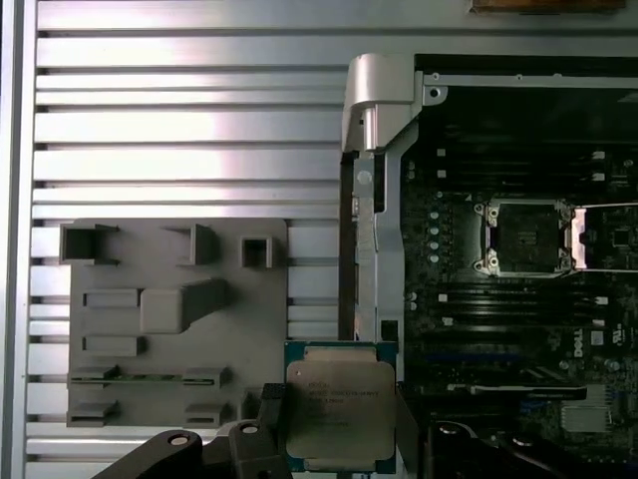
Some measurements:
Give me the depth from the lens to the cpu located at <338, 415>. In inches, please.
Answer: 6.0
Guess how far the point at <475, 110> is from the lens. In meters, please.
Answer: 0.287
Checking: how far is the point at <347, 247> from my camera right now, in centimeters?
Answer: 38.3
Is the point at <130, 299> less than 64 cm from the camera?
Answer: Yes.
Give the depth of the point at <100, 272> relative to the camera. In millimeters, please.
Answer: 396
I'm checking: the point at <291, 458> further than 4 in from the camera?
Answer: Yes.
